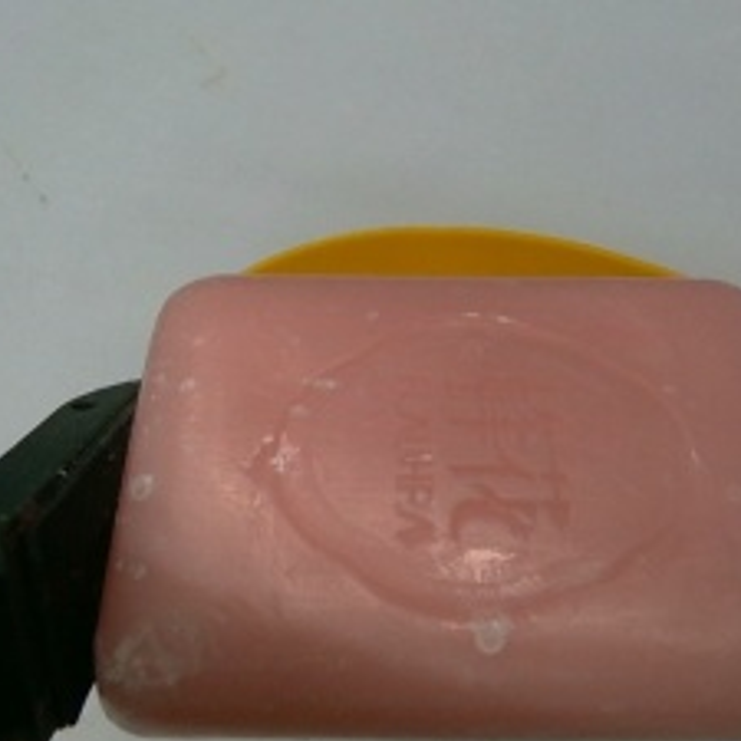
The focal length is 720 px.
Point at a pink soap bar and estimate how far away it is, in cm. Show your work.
Pixel: (475, 521)
Opposite edges: (480, 281), (480, 732)
Span in the image = 732 - 281 = 451 px
Real span: about 4.8 cm
Distance = focal length * real span / span in the image = 720 * 4.8 / 451 = 7.7 cm
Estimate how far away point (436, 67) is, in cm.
22.6
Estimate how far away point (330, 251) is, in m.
0.142
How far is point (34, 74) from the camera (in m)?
0.266
